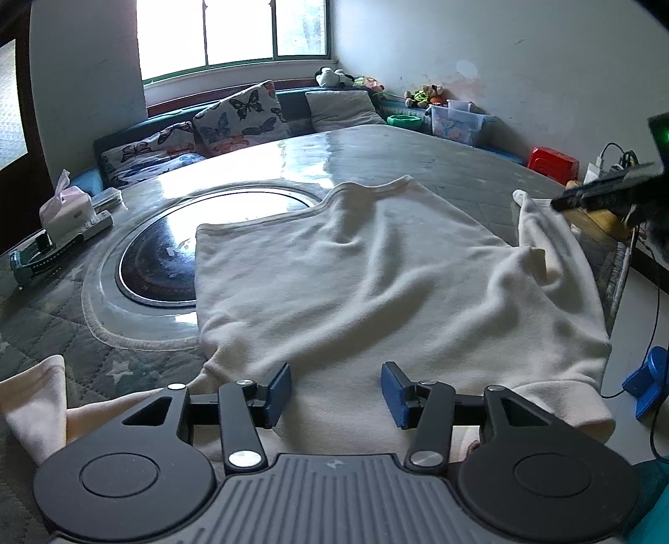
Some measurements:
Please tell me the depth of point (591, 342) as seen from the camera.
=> Depth: 0.163 meters.
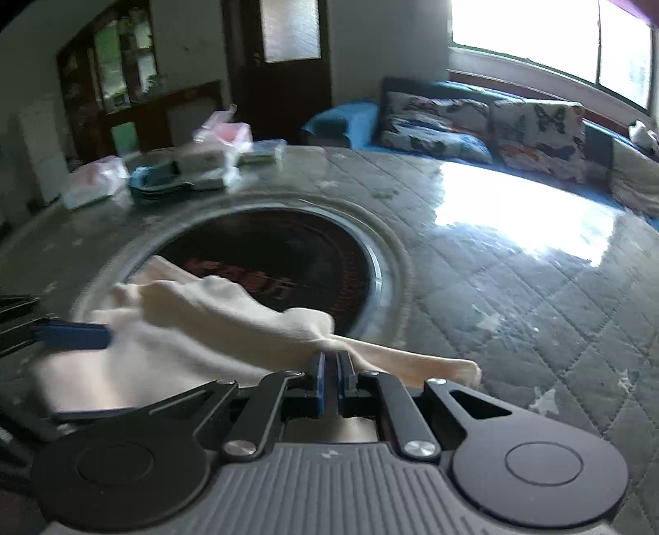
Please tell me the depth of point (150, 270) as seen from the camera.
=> Depth: 0.251 meters.
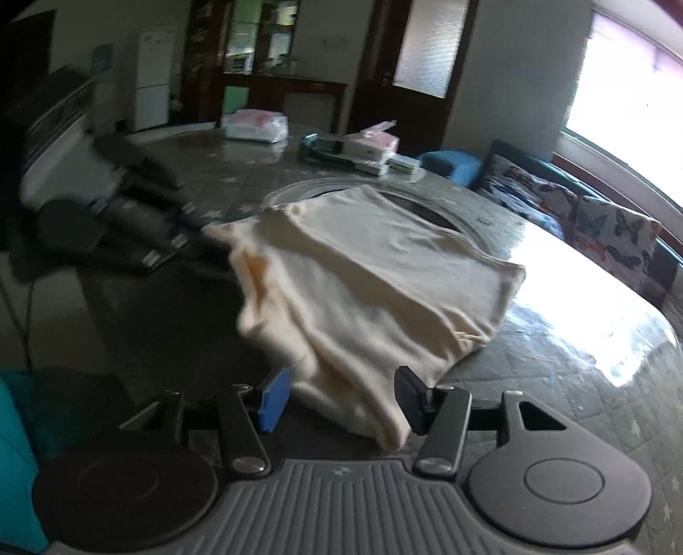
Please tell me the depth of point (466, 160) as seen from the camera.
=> Depth: 1.596 meters.
